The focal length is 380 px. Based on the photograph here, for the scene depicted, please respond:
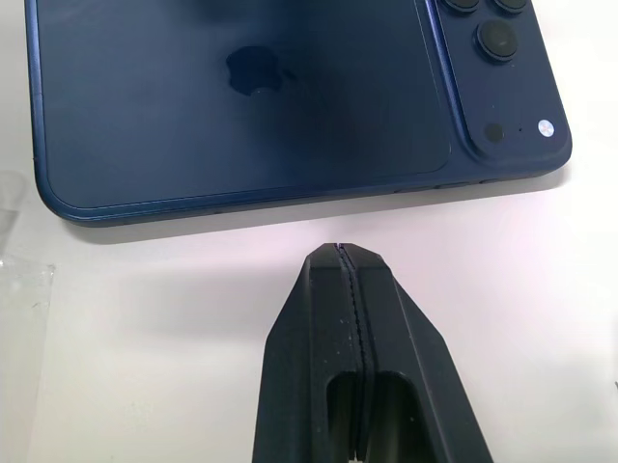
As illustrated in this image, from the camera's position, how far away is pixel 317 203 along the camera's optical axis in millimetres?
122

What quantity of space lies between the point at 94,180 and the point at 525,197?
14.0cm

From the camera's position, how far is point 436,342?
2.53 inches

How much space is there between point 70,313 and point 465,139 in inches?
5.18

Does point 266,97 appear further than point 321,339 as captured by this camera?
Yes

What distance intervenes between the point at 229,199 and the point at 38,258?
0.057 m

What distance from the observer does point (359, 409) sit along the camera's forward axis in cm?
6.0

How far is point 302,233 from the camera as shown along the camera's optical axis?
0.385 ft

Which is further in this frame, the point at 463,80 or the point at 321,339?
the point at 463,80

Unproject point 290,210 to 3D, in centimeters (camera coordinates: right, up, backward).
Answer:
(-0.4, 0.6, -12.0)

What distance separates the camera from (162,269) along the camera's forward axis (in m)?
0.110

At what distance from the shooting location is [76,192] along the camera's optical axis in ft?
0.342

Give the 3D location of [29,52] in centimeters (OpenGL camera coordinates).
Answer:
(-8.0, 5.2, -10.9)

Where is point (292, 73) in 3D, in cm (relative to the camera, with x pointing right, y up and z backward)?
(-0.4, 5.0, -12.0)

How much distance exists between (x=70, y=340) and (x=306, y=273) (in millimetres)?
72

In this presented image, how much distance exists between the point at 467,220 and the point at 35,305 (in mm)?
133

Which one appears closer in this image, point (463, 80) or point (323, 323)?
point (323, 323)

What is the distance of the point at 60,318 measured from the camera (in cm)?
10.3

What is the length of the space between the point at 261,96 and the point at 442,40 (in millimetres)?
67

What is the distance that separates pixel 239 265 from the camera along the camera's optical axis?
11.2cm

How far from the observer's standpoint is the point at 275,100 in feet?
0.384
